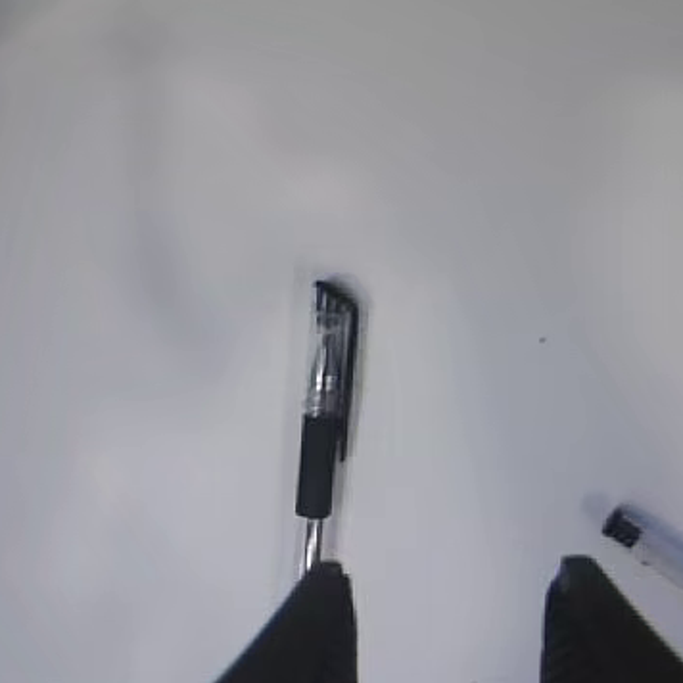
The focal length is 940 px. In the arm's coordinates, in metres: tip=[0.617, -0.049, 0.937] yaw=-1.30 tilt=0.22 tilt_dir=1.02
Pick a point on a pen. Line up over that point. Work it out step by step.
Pen: pixel (334, 315)
Where the gripper would land: (512, 343)
Gap right in the picture ≈ -0.049 m
Gap up in the picture ≈ 0.007 m
Picture right, in the arm's axes = (cos(yaw), sin(yaw)) = (cos(-1.30), sin(-1.30)) = (0.267, -0.964)
Picture up, in the arm's axes = (-sin(yaw), cos(yaw)) = (0.964, 0.267)
Move = gap right × picture right + gap up × picture up = -0.049 × (0.267, -0.964) + 0.007 × (0.964, 0.267) = (-0.006, 0.049) m
Target = tip + move = (0.617, -0.049) + (-0.006, 0.049) = (0.611, 0.000) m
Length of the move = √((-0.006)² + 0.049²) = 0.049 m
Lined up before moving (within 0.02 m)? 0.049 ≥ 0.02, so no
